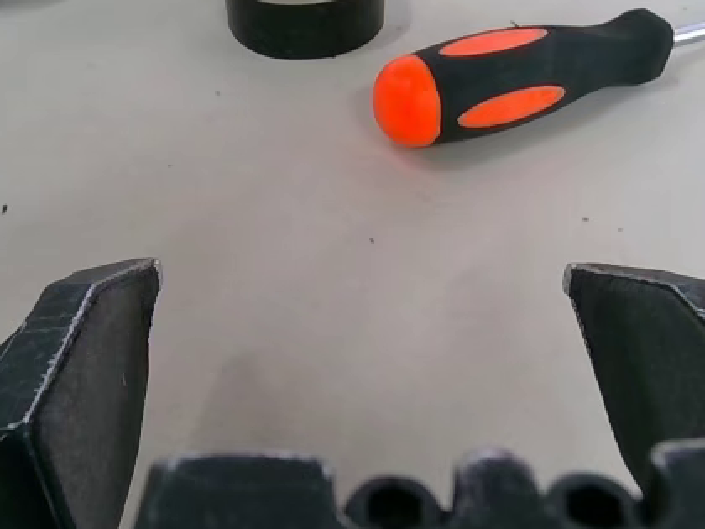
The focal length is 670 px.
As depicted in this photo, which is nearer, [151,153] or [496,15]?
[151,153]

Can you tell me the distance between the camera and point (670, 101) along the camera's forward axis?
19.6 centimetres

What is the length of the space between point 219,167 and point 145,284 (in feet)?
0.255

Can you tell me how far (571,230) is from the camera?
0.160 meters

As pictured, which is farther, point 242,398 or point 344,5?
point 344,5

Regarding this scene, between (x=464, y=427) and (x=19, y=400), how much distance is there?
7.9 cm

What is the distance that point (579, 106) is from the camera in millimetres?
193

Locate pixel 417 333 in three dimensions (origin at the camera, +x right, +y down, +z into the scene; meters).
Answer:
(0.013, 0.014, 0.135)

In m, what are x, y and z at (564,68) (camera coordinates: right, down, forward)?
(0.054, -0.050, 0.171)

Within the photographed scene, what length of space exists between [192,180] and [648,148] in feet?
0.402

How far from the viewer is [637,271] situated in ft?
0.293

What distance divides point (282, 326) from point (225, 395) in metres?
0.019

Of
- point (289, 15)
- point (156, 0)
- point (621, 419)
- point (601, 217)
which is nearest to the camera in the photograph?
point (621, 419)

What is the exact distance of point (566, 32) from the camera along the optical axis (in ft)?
0.566

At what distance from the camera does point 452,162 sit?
0.176m

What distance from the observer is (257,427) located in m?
0.119

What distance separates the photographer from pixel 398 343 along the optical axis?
0.436 ft

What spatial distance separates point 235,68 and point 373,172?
0.203ft

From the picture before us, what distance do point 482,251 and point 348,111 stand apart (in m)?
0.062

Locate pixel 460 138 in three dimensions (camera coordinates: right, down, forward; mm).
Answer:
(28, -32, 169)

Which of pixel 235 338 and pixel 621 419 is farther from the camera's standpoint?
pixel 235 338

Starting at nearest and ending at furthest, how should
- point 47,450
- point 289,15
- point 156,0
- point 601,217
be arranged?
point 47,450 → point 601,217 → point 289,15 → point 156,0

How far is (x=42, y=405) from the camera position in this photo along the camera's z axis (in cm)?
6.0
